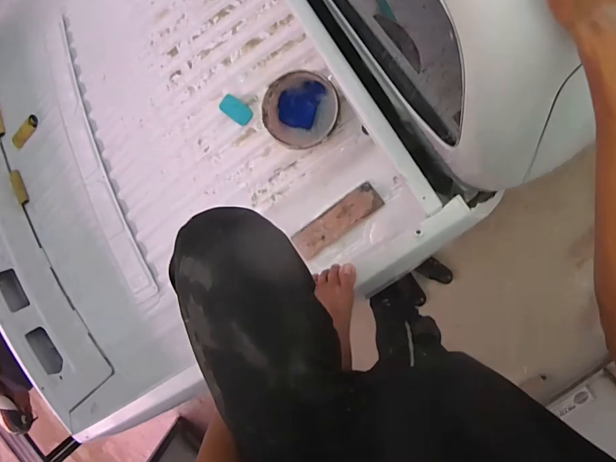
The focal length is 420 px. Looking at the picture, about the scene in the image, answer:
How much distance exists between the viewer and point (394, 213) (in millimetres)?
932

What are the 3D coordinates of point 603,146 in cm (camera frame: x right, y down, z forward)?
(22.5, -6.4, 25.9)

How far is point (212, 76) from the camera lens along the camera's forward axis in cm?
126.8

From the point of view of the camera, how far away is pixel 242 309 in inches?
13.25

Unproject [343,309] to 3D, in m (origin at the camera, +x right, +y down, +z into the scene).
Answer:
(0.062, 0.145, 0.767)

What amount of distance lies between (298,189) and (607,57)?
1.06m

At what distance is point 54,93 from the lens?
1.38 meters

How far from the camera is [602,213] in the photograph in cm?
27.1

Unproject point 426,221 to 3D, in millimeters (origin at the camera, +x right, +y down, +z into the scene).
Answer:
(214, -17, 735)

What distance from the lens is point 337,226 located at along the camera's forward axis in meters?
0.97

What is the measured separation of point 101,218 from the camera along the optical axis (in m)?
1.42

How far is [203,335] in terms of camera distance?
0.35 metres

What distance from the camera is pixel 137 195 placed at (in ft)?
4.55
